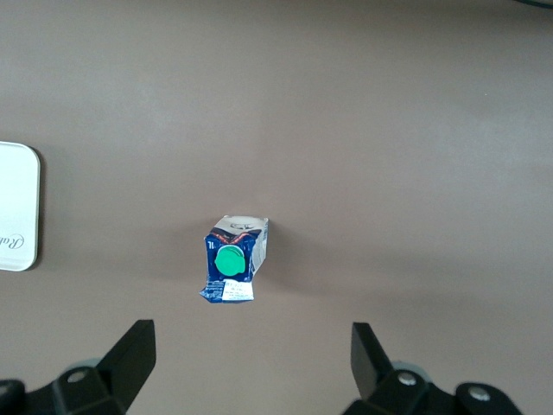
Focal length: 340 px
**From the tips of the fingers, how far is it to the green cap at (x=229, y=261)?
A. 24.8 centimetres B. 14.0 centimetres C. 43.7 centimetres**
A

